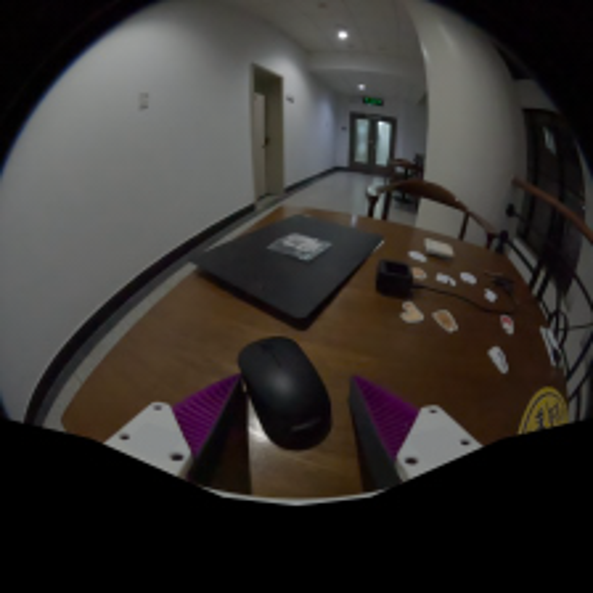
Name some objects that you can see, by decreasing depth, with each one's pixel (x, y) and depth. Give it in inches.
1. wooden chair: [416, 186], 40.3 in
2. black laptop: [292, 266], 13.8 in
3. black power adapter: [393, 279], 11.8 in
4. small paper sticker: [411, 313], 11.1 in
5. small paper sticker: [443, 316], 10.8 in

